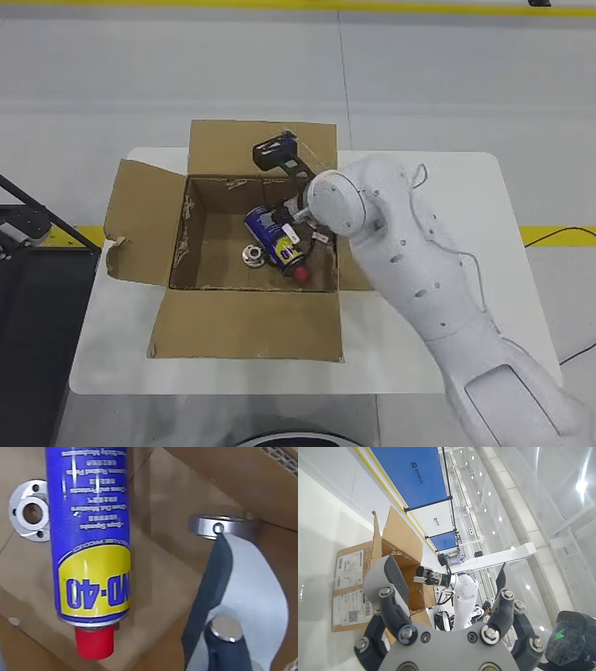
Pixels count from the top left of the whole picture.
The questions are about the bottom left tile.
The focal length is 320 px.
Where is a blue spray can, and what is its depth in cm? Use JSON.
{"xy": [90, 525], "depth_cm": 23.2}
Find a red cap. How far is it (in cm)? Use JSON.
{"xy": [95, 643], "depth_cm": 25.7}
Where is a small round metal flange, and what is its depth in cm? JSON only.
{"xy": [30, 513], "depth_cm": 29.4}
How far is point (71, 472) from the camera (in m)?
0.227
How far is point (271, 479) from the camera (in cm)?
14.5
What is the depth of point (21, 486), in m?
0.291
